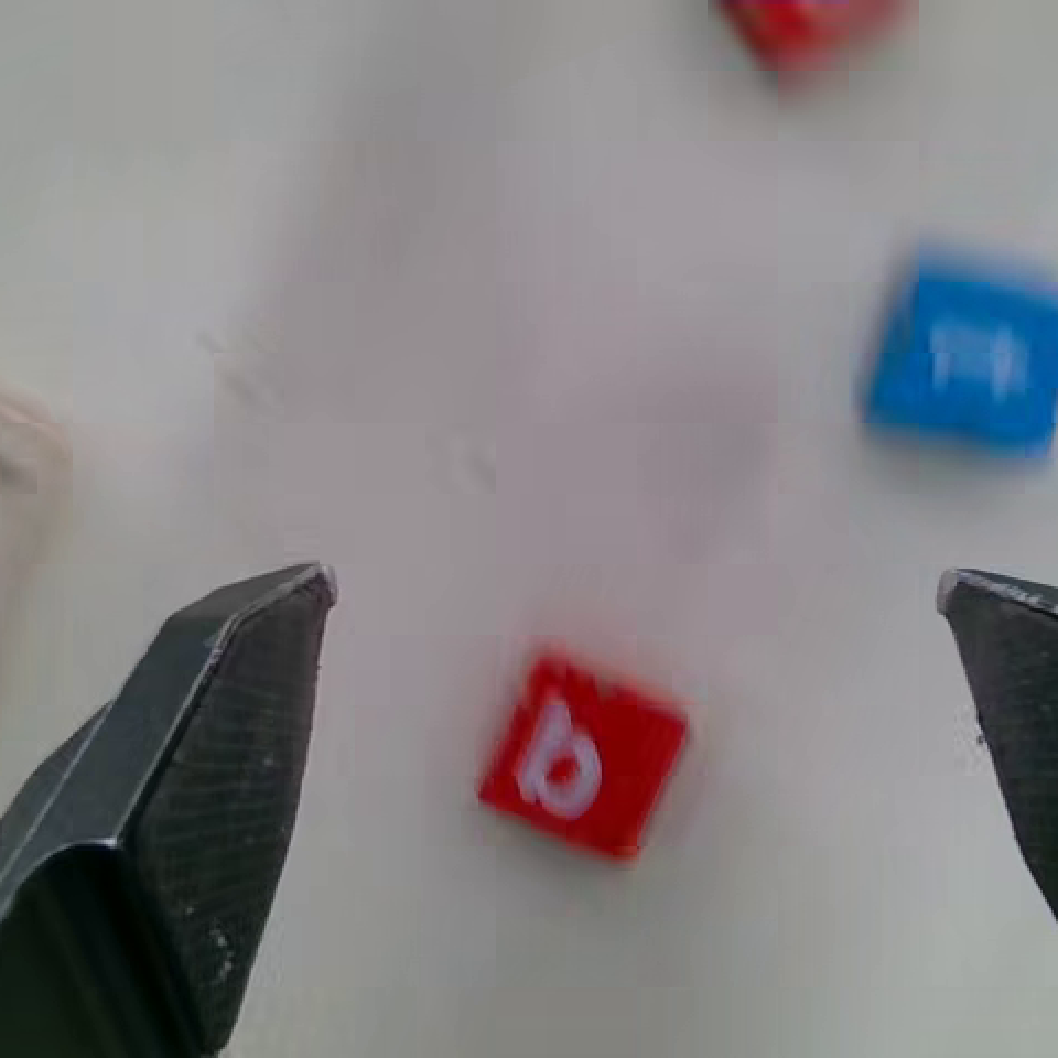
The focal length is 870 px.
Question: If a printed copy of the photo were rotated by 180 degrees once, where would the blue block seen at (977,342) be, right or left?
Answer: left

Question: Which of the image's two halves, right or left, should you print if you want the blue block seen at (977,342) in the print?
Answer: right

